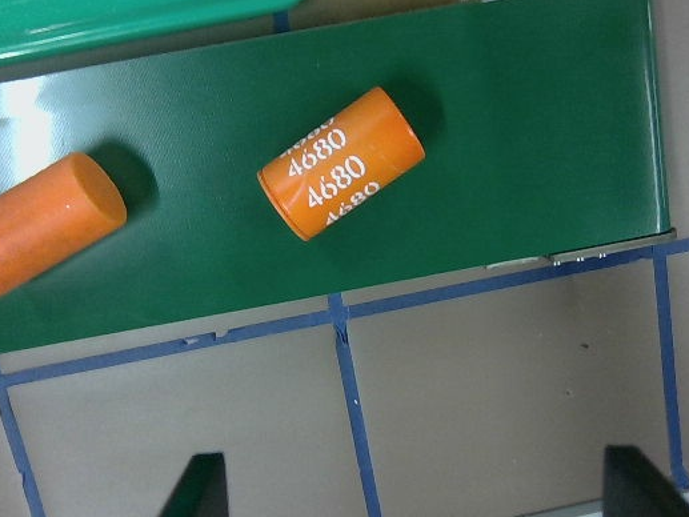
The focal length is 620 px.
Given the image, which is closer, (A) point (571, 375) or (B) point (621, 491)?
(B) point (621, 491)

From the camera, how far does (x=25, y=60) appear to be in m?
0.381

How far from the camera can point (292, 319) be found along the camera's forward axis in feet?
1.439

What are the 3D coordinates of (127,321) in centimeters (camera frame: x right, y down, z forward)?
(-12.7, 3.7, 36.8)

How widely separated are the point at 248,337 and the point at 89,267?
122 mm

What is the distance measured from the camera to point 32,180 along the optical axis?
0.334 metres

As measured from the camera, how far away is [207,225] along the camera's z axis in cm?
35.7

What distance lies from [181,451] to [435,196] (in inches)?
10.46

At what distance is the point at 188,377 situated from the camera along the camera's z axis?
1.466 ft

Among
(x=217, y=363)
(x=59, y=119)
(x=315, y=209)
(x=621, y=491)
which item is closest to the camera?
(x=621, y=491)

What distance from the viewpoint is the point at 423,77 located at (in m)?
0.343

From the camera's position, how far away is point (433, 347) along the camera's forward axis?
17.60 inches

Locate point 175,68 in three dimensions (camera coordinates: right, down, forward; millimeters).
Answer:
(-92, -104, 339)

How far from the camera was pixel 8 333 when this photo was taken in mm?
370

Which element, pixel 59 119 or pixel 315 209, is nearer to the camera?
pixel 315 209

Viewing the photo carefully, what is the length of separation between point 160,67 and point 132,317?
14.4 cm

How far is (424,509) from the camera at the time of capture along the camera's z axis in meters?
0.476

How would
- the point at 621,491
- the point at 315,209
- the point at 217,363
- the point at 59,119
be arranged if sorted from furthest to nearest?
the point at 217,363 → the point at 59,119 → the point at 315,209 → the point at 621,491

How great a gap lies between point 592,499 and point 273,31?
1.370 feet

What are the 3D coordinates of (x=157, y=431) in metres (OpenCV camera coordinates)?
(-0.134, 0.124, 0.455)

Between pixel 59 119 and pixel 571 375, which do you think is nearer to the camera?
pixel 59 119

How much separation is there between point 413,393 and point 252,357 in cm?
12.0

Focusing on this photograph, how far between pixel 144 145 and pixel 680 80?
350 millimetres
